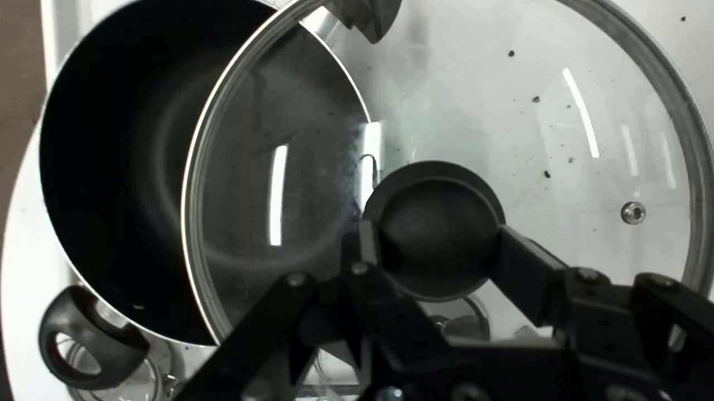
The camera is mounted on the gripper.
Operator: please estimate depth for the spot at (168, 218)
In mm, please. Just the number.
Robot: 387
Operator: Find the real distance, not the image one, between the spot at (596, 303) and the spot at (658, 133). In mm, please. Just the number.
Robot: 306
Operator: By how much does the camera's distance to the spot at (258, 124) exceed its distance to the spot at (596, 303)? In mm, please. Just the number.
Robot: 115
